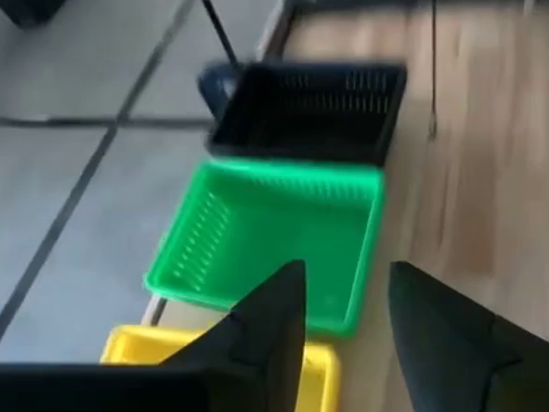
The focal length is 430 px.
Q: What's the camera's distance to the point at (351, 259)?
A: about 34.7 cm
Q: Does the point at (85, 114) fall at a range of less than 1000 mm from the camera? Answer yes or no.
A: no
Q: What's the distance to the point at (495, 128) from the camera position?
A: about 41.5 cm
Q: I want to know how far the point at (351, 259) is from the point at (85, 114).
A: about 221.3 cm
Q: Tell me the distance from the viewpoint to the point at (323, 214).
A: about 37.7 cm
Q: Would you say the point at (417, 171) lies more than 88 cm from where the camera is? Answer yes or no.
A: no
